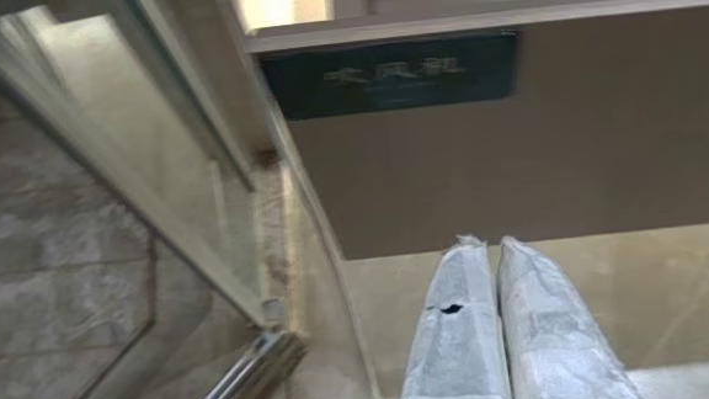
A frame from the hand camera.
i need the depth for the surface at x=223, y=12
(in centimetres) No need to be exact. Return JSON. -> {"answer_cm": 49}
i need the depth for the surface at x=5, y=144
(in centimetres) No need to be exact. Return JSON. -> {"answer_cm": 66}
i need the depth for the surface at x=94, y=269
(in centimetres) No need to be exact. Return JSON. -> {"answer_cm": 62}
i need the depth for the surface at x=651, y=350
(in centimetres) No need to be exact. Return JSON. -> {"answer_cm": 58}
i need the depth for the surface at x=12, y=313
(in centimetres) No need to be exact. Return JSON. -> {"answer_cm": 60}
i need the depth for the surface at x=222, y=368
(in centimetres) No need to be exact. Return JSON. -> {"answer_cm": 57}
